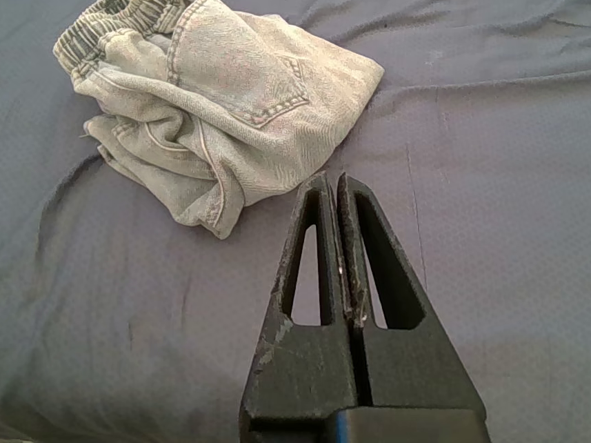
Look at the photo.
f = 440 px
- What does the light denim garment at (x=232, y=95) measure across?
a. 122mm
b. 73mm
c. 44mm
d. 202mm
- d
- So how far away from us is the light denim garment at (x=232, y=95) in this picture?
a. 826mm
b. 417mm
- b
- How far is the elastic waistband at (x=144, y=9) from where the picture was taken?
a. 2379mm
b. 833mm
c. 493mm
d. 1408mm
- c
